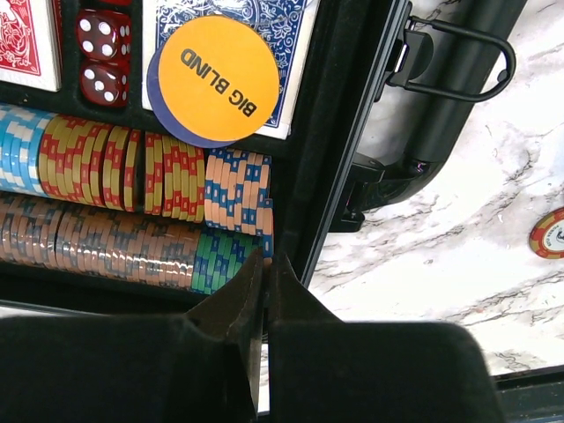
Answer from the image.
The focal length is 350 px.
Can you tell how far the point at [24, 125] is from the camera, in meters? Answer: 0.143 m.
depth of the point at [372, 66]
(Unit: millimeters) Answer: 118 mm.
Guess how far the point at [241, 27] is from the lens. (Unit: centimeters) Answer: 12.6 cm.
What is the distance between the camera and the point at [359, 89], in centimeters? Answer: 12.4 cm.
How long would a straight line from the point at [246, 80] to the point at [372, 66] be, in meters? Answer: 0.049 m.
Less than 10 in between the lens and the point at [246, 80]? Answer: Yes.
